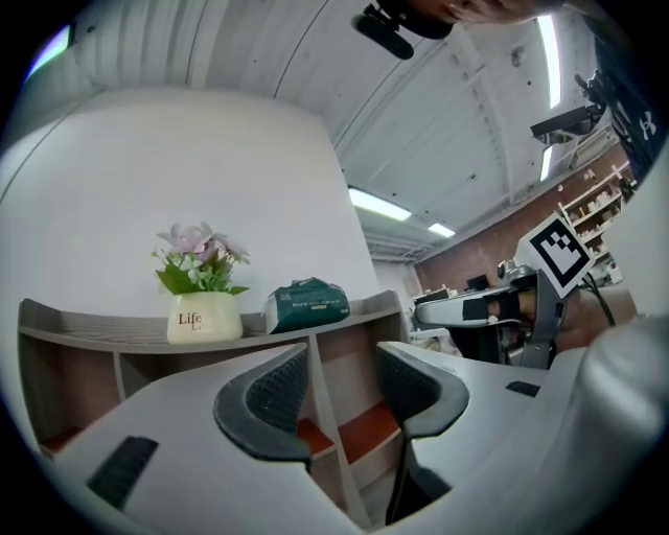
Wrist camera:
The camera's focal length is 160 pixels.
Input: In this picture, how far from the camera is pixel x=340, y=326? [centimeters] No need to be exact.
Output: 29 centimeters
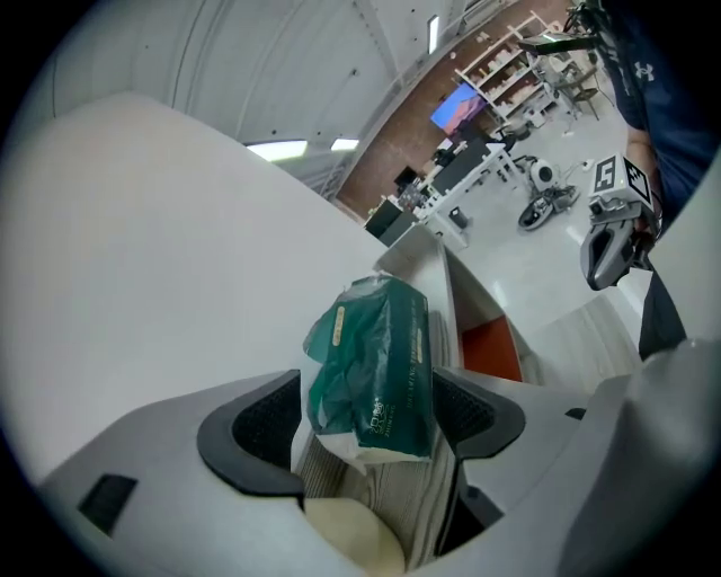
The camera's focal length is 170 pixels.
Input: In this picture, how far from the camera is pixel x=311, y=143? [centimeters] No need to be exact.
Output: 205 centimeters
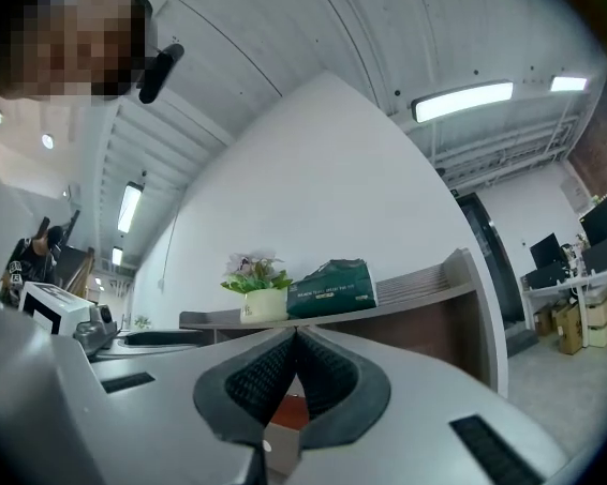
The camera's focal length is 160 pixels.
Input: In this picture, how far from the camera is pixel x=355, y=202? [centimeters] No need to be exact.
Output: 44 centimeters
